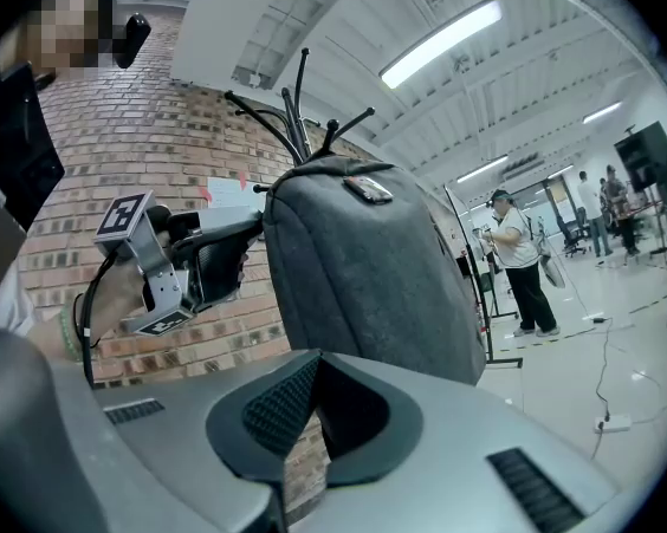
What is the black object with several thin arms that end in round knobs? It looks like a coat rack.
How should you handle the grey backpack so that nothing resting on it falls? Keep it upright and move it slowly.
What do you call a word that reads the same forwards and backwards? A word that reads the same in both directions is called a palindrome.
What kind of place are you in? You are in an indoor workspace with a brick wall, a white ceiling and a shiny pale floor.
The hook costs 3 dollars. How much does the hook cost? The hook costs 3 dollars.
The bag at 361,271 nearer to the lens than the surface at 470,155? yep
